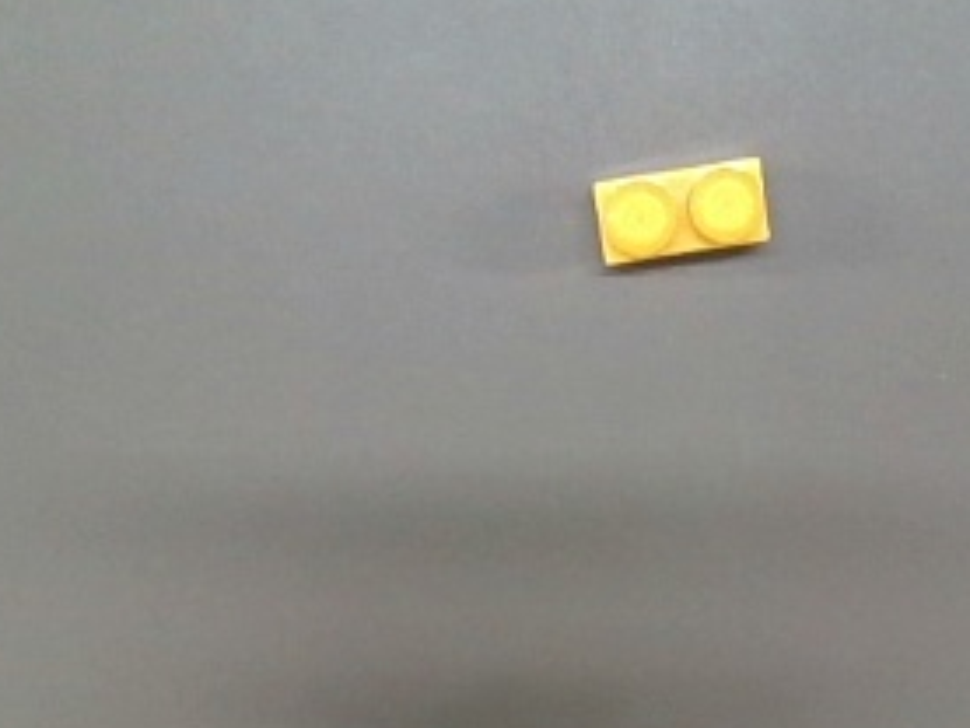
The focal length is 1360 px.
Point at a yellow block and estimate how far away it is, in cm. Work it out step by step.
Location: (684, 211)
Edge pixels: (601, 224), (764, 199)
Span in pixels = sqrt((764 - 601)**2 + (224 - 199)**2) = 165 px
True span ~ 6.1 cm
Distance = focal length * true span / span in pixels = 1360 * 6.1 / 165 = 50.3 cm
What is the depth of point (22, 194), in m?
0.522
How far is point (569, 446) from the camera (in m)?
0.543
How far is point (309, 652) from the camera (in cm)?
56.0
